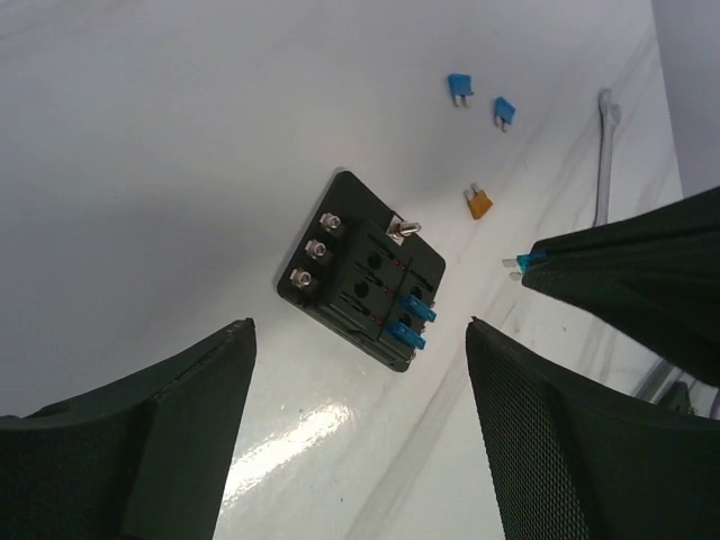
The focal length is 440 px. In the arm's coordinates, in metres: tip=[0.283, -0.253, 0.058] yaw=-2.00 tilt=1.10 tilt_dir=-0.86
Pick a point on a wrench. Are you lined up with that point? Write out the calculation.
Wrench: at (609, 109)
Going straight down, the gripper lands at: (269, 320)
Offset right in the picture ≈ 0.342 m
Offset up in the picture ≈ 0.186 m
Picture right, in the arm's axes = (cos(yaw), sin(yaw)) = (cos(-2.00), sin(-2.00)) = (-0.416, -0.909)
Picture up, in the arm's axes = (-sin(yaw), cos(yaw)) = (0.909, -0.416)
Move = offset right × picture right + offset up × picture up = 0.342 × (-0.416, -0.909) + 0.186 × (0.909, -0.416) = (0.027, -0.388) m
Goal = tip + move = (0.283, -0.253) + (0.027, -0.388) = (0.310, -0.641) m
Distance to move = √(0.027² + (-0.388)²) = 0.389 m
Lined up (within 0.02 m)? 0.389 ≥ 0.02, so no
